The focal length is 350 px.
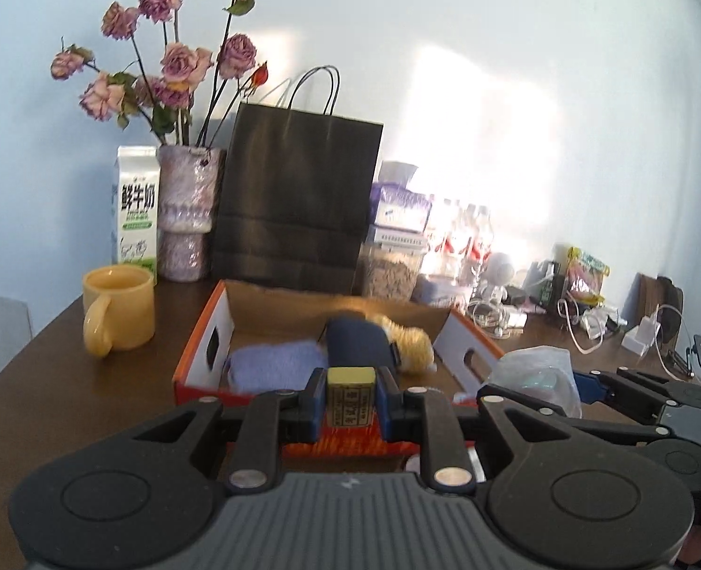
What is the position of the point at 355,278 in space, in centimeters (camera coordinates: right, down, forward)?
(1.0, -1.2, 66.5)

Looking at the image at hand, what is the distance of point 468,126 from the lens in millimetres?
697

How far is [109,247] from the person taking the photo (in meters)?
0.630

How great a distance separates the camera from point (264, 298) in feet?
1.461

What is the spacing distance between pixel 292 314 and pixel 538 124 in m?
0.752

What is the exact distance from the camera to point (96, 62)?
490mm

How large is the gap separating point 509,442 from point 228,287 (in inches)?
16.34

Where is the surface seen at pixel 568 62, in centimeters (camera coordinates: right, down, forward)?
(59.3, -61.1, 67.4)

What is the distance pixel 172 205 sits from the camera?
52.4cm

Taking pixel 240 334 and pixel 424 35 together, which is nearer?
pixel 240 334

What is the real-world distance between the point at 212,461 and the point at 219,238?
551 mm

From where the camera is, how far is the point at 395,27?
594 mm

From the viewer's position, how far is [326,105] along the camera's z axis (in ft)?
2.070

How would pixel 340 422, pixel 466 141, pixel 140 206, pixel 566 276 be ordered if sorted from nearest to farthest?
1. pixel 340 422
2. pixel 140 206
3. pixel 466 141
4. pixel 566 276

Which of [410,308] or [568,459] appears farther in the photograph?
[410,308]

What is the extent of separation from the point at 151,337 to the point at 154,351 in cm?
3.1

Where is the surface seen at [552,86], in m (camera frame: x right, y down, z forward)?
(0.523, -0.517, 0.693)

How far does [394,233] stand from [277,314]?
0.254 metres

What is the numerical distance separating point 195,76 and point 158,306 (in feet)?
1.139

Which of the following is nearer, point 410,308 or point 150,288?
point 150,288

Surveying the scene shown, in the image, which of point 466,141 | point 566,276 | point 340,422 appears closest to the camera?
point 340,422

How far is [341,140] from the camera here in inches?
22.10

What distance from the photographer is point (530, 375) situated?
17.2 centimetres
